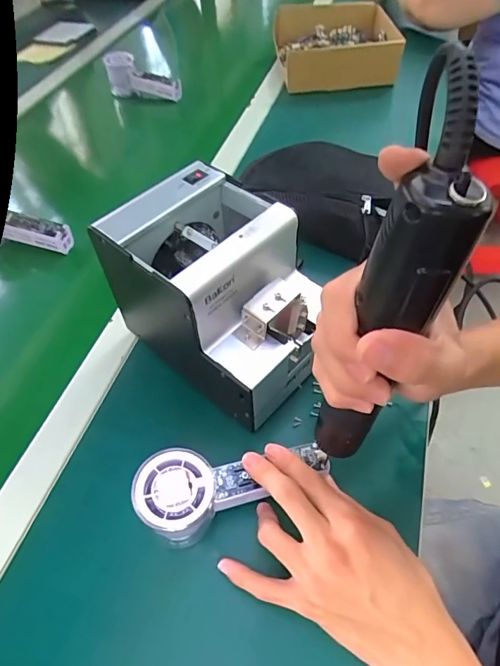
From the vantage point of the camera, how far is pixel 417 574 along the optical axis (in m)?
0.286

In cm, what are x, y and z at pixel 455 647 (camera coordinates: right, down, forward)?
(12.2, 18.6, 26.1)

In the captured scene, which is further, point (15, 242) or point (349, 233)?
point (15, 242)

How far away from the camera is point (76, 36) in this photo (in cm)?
110.8

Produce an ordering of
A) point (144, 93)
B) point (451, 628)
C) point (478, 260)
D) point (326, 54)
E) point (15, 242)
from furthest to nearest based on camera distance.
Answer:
1. point (478, 260)
2. point (144, 93)
3. point (326, 54)
4. point (15, 242)
5. point (451, 628)

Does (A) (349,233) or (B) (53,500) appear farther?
(A) (349,233)

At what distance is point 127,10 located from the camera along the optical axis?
4.600 feet

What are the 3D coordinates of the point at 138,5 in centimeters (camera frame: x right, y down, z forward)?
(-35.0, -102.6, 138.3)

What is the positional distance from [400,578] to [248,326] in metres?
0.207

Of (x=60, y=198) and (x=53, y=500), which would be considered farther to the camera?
(x=60, y=198)

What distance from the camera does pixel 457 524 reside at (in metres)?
0.476

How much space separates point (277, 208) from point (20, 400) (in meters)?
0.429

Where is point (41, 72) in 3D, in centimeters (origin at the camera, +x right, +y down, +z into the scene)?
(-54.0, -67.7, 114.5)

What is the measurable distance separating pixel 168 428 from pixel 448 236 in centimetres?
34.1

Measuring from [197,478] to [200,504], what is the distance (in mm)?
18

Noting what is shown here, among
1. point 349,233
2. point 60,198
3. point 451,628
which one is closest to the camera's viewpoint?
point 451,628

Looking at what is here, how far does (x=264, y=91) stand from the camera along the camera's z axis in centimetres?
84.3

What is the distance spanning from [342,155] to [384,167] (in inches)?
16.63

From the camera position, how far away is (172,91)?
0.838 meters

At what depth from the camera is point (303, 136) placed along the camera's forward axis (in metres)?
0.848

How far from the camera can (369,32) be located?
0.908 metres

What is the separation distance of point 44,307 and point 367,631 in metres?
0.498

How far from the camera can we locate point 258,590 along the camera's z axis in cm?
30.4
